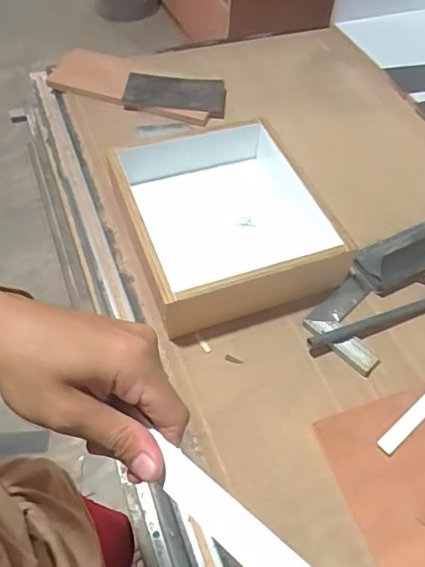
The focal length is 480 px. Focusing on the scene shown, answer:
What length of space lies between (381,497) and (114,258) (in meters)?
0.62

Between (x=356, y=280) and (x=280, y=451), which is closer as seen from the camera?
(x=280, y=451)

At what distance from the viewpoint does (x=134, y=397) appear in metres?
0.27

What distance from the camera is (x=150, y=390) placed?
26.8cm

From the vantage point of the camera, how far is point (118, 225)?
3.190ft

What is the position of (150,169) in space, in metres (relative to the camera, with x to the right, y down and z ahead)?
(-0.133, -0.247, 1.046)

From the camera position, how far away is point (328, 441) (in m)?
0.74

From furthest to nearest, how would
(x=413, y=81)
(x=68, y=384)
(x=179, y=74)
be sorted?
(x=413, y=81) → (x=179, y=74) → (x=68, y=384)

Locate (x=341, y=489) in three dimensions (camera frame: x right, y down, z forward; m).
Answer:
(0.191, 0.304, 0.712)

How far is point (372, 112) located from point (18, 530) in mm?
1240

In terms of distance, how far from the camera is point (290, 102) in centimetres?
123.1

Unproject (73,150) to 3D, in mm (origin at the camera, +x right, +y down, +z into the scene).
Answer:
(-332, -317, 1162)

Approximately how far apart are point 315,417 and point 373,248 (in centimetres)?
36.6

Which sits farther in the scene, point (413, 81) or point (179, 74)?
point (413, 81)

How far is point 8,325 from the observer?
281 millimetres

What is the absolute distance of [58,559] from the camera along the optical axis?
419 mm

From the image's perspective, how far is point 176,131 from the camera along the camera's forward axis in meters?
1.11

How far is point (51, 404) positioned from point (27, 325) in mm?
48

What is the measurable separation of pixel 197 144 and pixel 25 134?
5.008ft

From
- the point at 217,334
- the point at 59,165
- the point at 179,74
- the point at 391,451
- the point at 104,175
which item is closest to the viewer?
the point at 391,451

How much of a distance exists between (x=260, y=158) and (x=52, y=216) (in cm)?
50.9

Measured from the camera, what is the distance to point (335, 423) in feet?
2.45

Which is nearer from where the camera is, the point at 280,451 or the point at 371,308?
the point at 280,451
